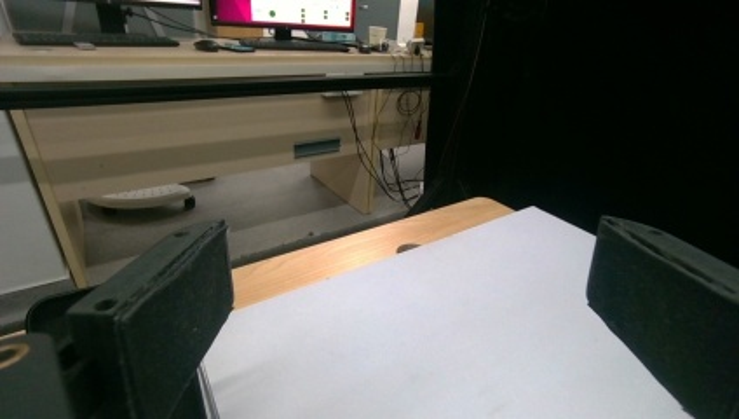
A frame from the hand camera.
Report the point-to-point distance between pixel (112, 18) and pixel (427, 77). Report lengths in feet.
Approx. 3.9 feet.
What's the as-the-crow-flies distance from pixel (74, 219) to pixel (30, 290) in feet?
Approx. 0.9 feet.
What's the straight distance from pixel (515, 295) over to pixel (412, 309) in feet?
Approx. 0.4 feet.
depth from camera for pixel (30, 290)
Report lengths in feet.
Approx. 3.8 feet.
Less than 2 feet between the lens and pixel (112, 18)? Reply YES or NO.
NO.
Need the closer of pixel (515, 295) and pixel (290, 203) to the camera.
Pixel (515, 295).
